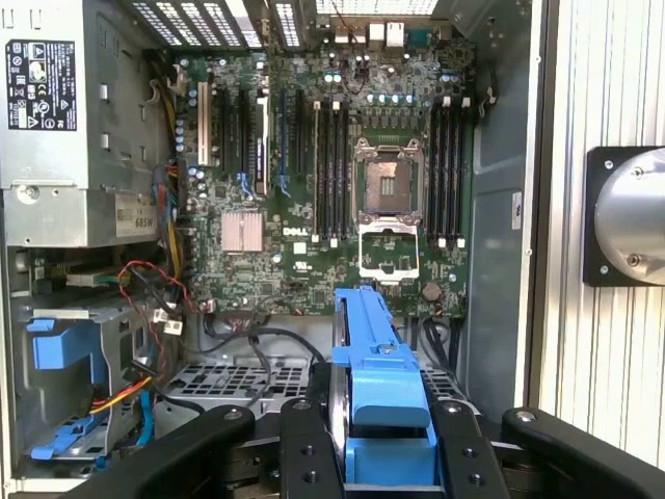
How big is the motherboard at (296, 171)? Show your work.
True span ≈ 31.3 cm
Opposite edges: (183, 170), (470, 175)
Apparent span = √((470 - 183)² + (175 - 170)²) = 287 px
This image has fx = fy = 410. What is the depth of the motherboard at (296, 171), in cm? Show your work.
Depth = focal length · true span / apparent span = 410 · 31.3 / 287 = 44.7 cm
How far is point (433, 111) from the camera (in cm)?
44.2
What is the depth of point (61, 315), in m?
0.32
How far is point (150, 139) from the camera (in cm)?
40.5
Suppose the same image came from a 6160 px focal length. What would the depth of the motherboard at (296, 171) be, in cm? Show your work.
Depth = focal length · true span / apparent span = 6160 · 31.3 / 287 = 671.8 cm
